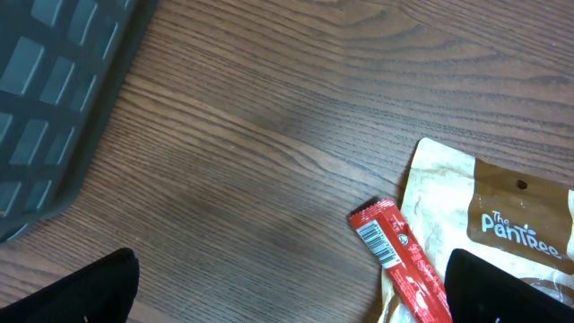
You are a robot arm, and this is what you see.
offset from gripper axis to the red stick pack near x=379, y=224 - right: 0.07 m / down: 0.06 m
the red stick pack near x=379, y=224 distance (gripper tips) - 0.13 m
